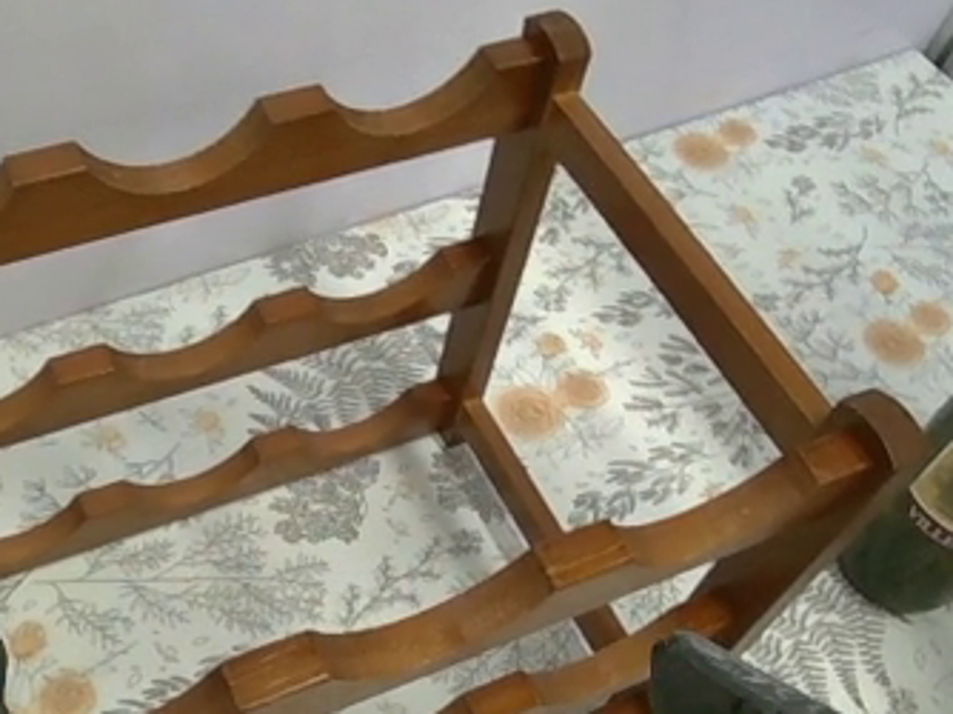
Which lateral direction should the end effector move to line up with the scalloped rail at pixel (289, 681)?
left
Is it true that advancing the gripper 20 cm would make its fingertips undershoot the scalloped rail at pixel (289, 681)? (Y/N)
N
